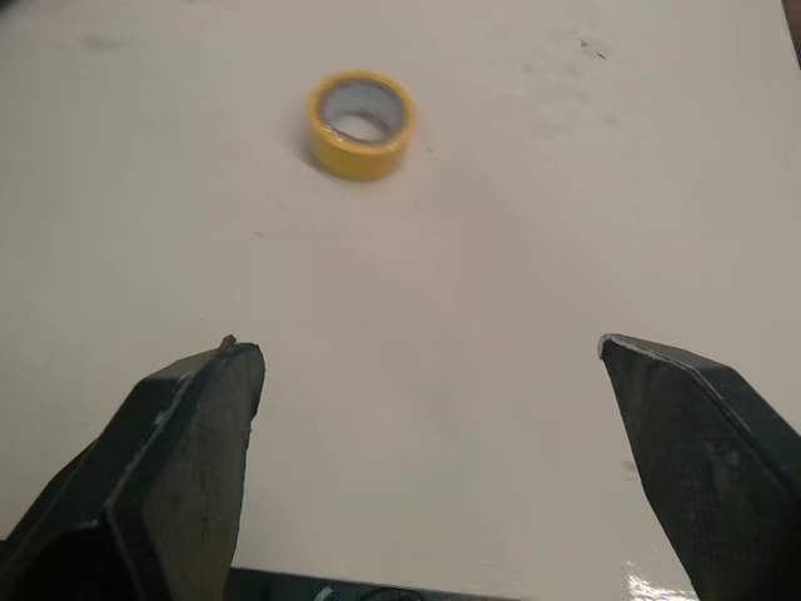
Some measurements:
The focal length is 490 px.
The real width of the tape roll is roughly 4 cm.
